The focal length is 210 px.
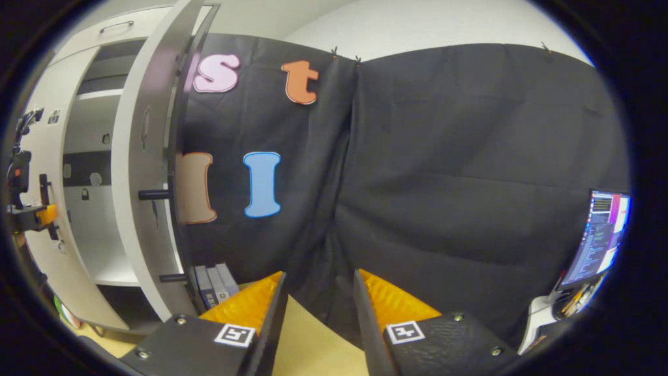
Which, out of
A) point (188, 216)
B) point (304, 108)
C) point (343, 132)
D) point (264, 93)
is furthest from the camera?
point (343, 132)

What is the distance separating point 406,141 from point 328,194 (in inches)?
20.18

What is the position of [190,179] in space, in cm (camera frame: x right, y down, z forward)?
(-55.1, -3.8, 67.3)

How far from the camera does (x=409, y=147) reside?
844 mm

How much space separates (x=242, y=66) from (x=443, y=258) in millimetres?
1252

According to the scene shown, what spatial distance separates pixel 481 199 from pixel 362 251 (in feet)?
2.075

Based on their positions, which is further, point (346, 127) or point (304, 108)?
point (346, 127)

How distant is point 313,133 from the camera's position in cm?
100.5

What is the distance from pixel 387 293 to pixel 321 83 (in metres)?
1.122

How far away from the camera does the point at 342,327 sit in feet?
3.891

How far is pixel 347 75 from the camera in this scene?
3.432 ft

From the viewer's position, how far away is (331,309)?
1.269 meters

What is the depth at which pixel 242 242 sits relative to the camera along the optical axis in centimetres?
88.6

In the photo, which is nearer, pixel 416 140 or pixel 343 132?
pixel 416 140

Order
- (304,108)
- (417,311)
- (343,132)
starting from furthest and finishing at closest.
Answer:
(343,132), (304,108), (417,311)

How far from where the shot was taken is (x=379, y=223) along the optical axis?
93.6 centimetres

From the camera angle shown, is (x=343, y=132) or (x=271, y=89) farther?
(x=343, y=132)

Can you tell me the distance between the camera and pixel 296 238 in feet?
3.530

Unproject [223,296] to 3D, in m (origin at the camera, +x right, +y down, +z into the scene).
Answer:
(-0.297, 0.341, 0.447)

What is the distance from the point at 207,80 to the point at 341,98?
68.7 cm

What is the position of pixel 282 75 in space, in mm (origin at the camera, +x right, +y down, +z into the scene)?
(-237, -616, 857)

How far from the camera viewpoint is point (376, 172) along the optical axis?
3.149 feet

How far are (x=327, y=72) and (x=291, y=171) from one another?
2.138ft
